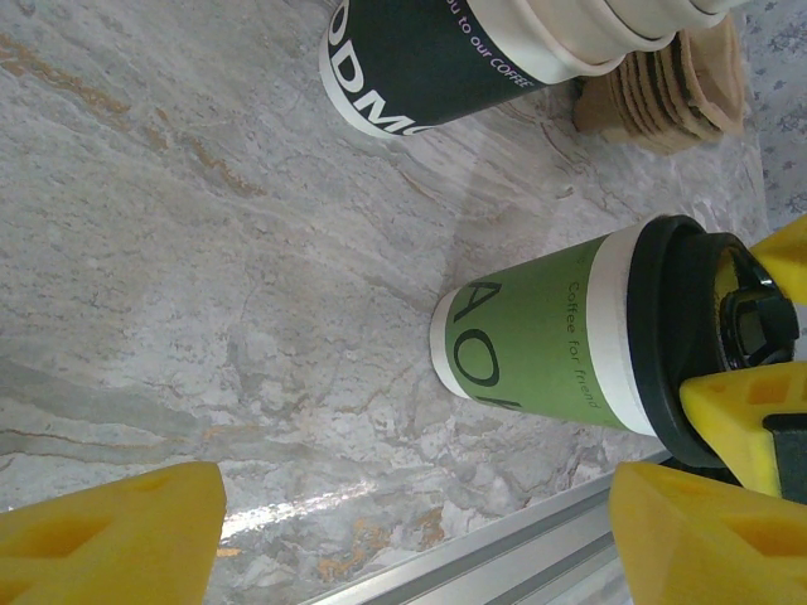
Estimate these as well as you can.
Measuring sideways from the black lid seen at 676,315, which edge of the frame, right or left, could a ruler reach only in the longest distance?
Left
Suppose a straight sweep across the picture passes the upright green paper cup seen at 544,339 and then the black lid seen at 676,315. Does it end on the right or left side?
Right
